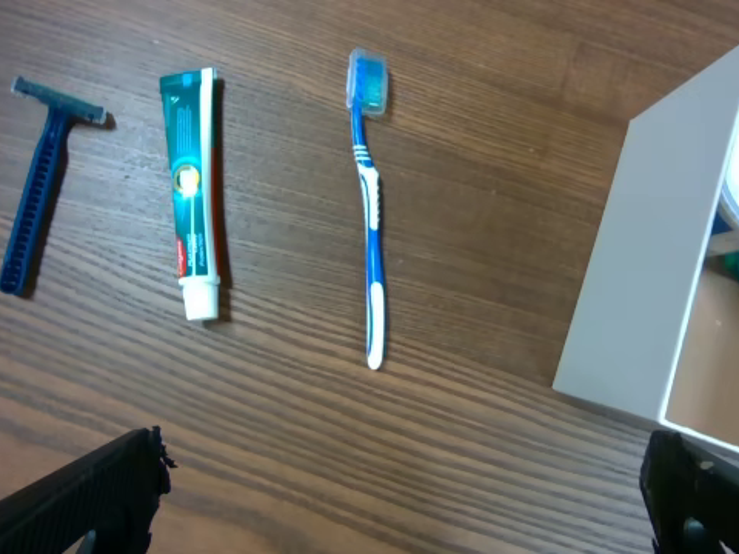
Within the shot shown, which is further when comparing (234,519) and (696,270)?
(234,519)

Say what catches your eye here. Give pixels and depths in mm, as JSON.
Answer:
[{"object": "razor", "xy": [37, 200], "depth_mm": 288}, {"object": "toothbrush", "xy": [371, 216], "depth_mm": 288}]

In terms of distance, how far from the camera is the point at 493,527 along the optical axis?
0.28 m

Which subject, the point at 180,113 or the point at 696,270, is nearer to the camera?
the point at 696,270

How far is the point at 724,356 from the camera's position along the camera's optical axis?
30.1 centimetres

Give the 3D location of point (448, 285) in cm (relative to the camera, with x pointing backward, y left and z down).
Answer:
(-29.7, -4.8, 0.5)

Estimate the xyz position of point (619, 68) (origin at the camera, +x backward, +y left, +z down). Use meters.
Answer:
(-0.318, -0.165, -0.138)

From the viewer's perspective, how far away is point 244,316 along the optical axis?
0.29 meters

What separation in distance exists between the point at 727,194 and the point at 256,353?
258mm

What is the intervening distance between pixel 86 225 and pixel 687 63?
39.2 centimetres

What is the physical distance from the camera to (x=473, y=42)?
314 millimetres

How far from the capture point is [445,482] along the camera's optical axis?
0.29 m

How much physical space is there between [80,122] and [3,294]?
0.344 ft

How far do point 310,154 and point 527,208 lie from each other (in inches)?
5.37

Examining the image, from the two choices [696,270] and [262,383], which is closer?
[696,270]

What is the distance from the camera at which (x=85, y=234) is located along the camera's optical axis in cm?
29.0

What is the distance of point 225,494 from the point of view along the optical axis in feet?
0.92

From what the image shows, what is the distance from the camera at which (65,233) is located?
29.0 centimetres
